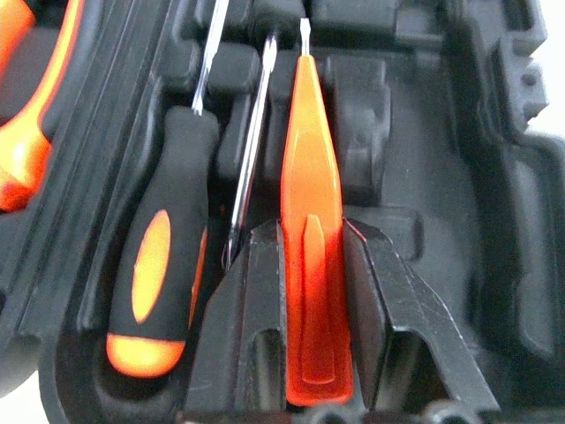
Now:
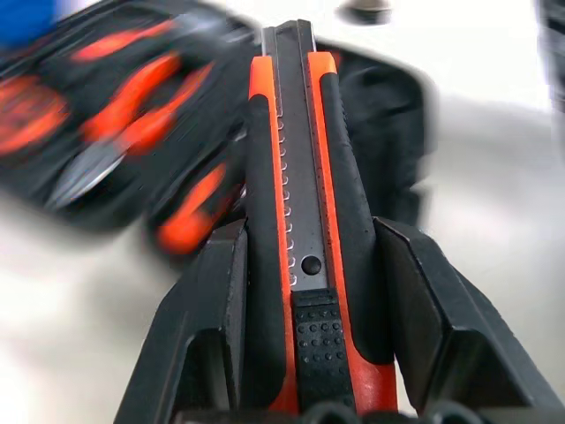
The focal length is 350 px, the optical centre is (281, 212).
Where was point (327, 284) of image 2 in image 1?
moved
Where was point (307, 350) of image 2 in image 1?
moved
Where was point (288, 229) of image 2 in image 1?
moved
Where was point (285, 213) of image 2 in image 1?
moved
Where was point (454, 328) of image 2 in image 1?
on the gripper
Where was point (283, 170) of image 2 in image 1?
moved
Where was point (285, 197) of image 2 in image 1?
moved
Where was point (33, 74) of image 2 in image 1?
out of view
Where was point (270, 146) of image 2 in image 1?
moved
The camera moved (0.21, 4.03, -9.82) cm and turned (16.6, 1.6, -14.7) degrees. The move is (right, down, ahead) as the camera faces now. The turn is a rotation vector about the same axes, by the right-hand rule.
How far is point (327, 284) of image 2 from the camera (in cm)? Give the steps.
In image 1: it moved, so can't triangulate
Estimated depth ≈ 7.9 cm
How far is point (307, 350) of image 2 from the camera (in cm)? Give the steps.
In image 1: it moved, so can't triangulate
Estimated depth ≈ 7.0 cm
